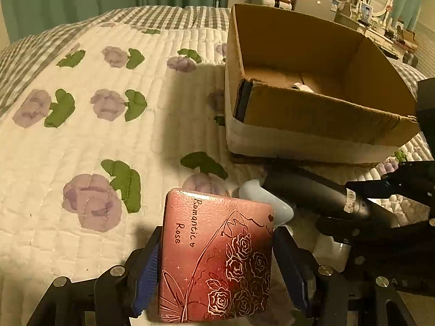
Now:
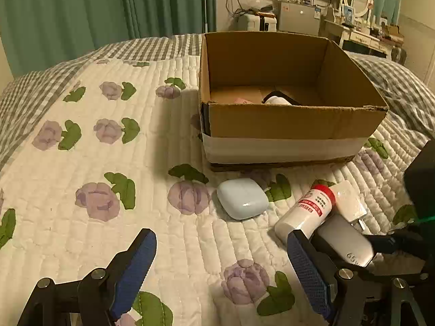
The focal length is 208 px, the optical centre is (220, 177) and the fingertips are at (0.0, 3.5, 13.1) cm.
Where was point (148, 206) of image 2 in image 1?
[156, 208]
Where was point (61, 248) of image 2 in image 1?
[46, 270]
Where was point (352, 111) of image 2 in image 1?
[398, 119]
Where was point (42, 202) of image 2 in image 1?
[19, 203]
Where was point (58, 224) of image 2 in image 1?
[41, 236]
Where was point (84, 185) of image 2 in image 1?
[75, 178]
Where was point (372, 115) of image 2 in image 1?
[412, 126]
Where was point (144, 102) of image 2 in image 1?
[154, 73]
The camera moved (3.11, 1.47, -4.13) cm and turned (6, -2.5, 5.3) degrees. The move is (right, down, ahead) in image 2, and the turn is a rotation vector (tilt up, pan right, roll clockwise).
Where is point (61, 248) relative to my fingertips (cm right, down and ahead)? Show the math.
Same point in image 1: (46, 270)
Lens distortion: too large to triangulate
Depth by eye: about 11.3 cm
Right of the camera: about -11.6 cm
Down from the camera: about 5.2 cm
From the fingertips = (right, down, depth) - fingertips = (-11.6, 5.2, 11.3) - (0.0, 3.5, 13.1) = (-11.6, 1.7, -1.8) cm
Between the fingers? no
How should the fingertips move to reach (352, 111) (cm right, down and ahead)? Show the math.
Same point in image 1: (398, 119)
Lens distortion: too large to triangulate
Depth by eye: about 17.7 cm
Right of the camera: about 13.9 cm
Down from the camera: about -6.9 cm
From the fingertips = (right, down, depth) - fingertips = (13.9, -6.9, 17.7) - (0.0, 3.5, 13.1) = (13.9, -10.4, 4.6) cm
Between the fingers? no
